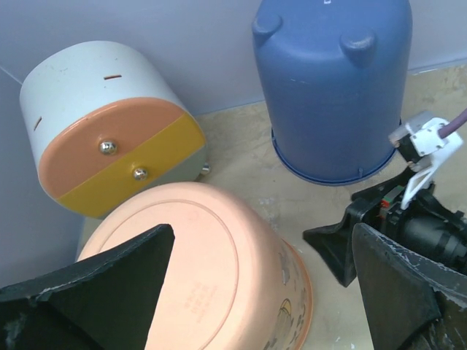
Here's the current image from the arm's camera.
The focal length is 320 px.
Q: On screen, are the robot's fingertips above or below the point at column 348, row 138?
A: Below
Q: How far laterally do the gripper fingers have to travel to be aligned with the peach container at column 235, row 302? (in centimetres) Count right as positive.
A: -3.0
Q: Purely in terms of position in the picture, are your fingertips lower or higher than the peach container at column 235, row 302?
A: Higher
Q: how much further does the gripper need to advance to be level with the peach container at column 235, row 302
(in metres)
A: 0.017
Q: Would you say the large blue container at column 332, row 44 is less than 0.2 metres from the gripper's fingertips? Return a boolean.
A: False
